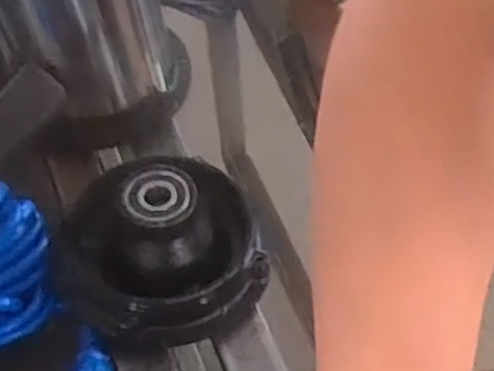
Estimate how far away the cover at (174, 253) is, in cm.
51.1
